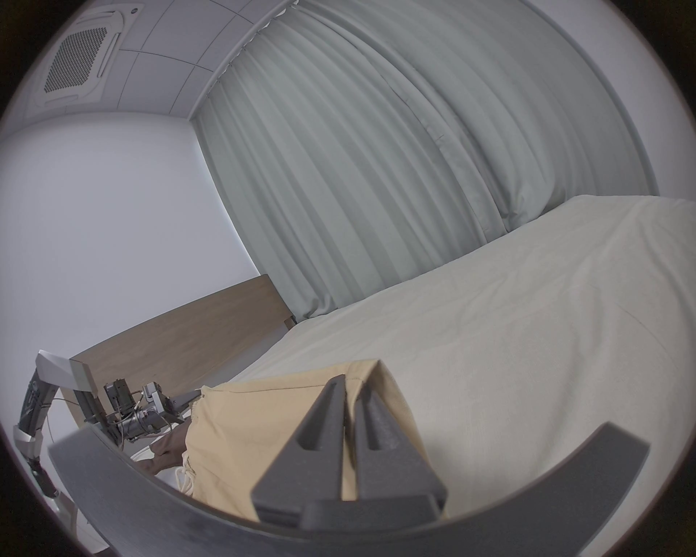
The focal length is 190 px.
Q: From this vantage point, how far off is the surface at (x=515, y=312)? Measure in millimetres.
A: I'd say 285 millimetres.
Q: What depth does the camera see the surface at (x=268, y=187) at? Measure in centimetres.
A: That's 118.4 centimetres.
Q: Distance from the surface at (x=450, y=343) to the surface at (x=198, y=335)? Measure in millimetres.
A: approx 1163 millimetres
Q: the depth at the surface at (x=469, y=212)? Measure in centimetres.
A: Depth: 81.5 centimetres.
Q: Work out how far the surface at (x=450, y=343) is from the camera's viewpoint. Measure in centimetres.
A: Approximately 33.6 centimetres.
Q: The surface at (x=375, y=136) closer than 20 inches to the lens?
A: no
